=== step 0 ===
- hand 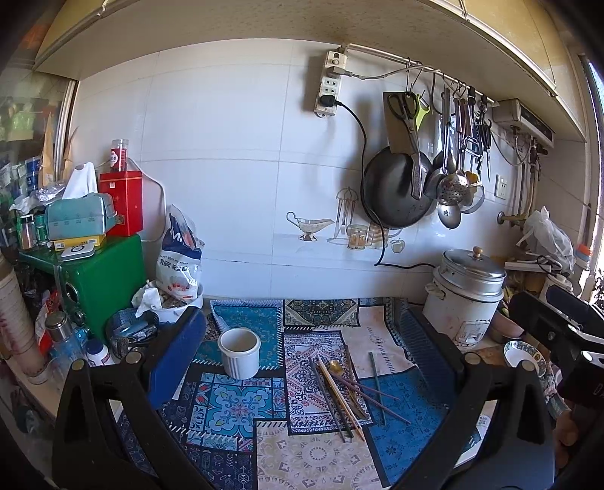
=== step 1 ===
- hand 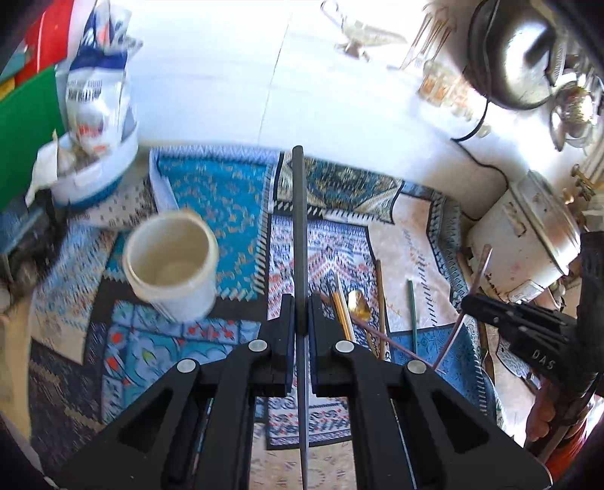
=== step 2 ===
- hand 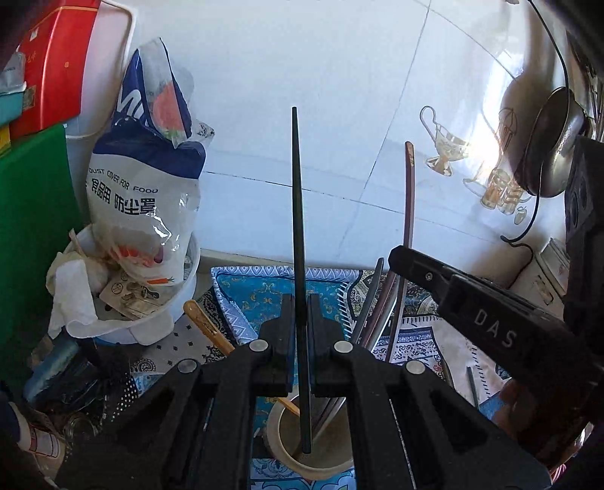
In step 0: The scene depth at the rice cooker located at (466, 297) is 19.4 inches.
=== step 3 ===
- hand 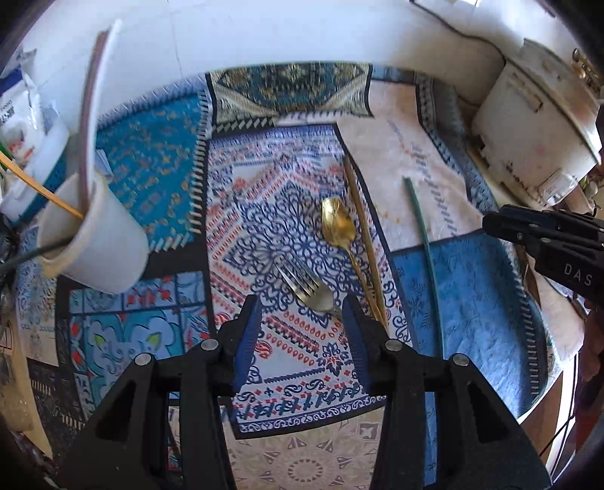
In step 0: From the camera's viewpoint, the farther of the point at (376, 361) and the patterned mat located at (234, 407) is the point at (376, 361).
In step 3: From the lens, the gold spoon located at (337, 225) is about 8.4 inches away.
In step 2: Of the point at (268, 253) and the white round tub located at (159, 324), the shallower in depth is the white round tub located at (159, 324).
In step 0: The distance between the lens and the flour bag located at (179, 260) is 20.9 inches.
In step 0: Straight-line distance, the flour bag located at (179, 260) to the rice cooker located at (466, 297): 29.8 inches.
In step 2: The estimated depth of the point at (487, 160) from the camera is 10.2 inches.
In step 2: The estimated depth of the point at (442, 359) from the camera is 12.7 inches.
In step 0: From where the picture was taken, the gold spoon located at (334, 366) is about 19.8 inches away.
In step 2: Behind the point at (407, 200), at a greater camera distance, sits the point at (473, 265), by 10.1 inches.
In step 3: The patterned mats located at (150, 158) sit 9.6 inches from the camera.
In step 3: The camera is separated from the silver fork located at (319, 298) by 7.6 inches.
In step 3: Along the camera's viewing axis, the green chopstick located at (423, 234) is 8.9 inches out.
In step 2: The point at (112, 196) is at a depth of 5.8 inches.
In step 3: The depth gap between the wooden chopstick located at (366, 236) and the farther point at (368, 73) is 2.3 inches.
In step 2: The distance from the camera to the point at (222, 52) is 6.9 inches.
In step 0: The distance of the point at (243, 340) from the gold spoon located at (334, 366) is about 8.9 inches.
